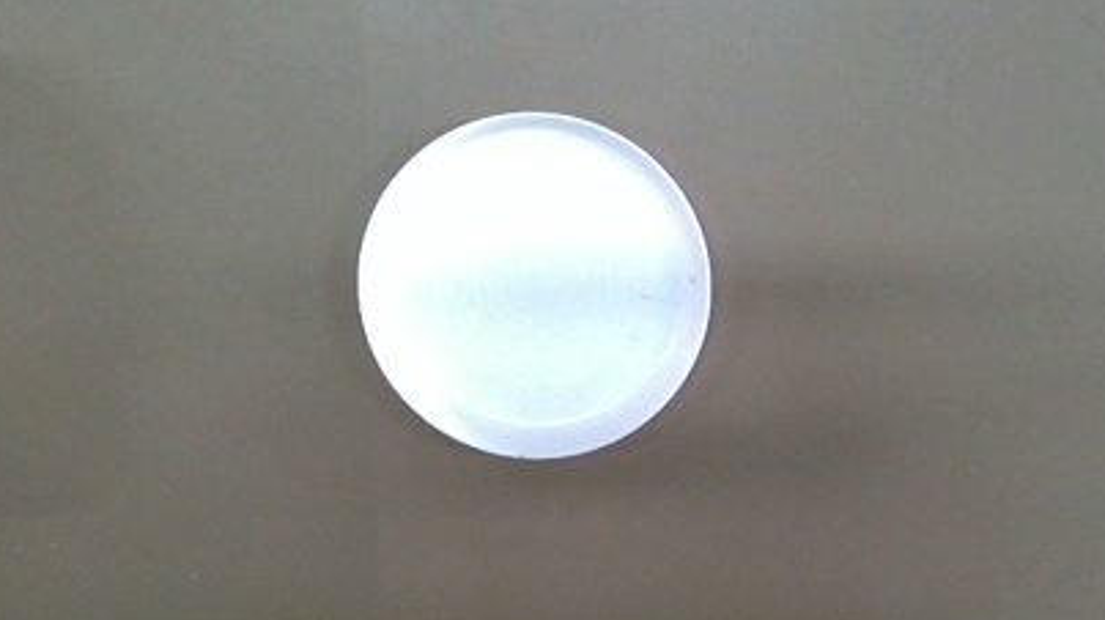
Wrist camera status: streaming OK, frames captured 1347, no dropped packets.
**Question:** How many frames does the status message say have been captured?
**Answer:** The status message says 1347 frames have been captured.

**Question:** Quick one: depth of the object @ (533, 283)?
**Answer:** 22.5 inches.

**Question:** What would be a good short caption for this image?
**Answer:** White round dish on a brown surface

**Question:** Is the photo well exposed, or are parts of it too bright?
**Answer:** Parts of it are overexposed, with the brightest area washed out to pure white.

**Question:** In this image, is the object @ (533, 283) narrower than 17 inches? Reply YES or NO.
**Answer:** YES.

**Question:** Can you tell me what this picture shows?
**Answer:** It shows a round white plate or shallow dish sitting alone on a plain grey-brown surface, seen from above.

